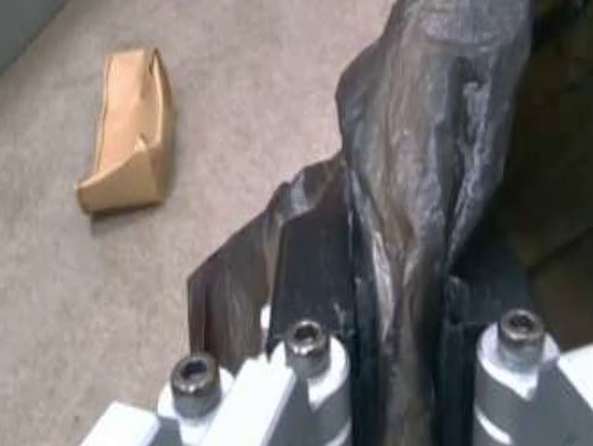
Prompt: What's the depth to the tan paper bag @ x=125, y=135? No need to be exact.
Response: 65 cm.

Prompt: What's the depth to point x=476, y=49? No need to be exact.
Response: 12 cm.

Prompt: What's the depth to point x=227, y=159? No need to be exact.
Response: 69 cm.

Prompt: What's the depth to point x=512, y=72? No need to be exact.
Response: 12 cm.

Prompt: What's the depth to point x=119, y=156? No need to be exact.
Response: 63 cm.

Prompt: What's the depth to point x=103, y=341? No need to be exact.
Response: 55 cm.

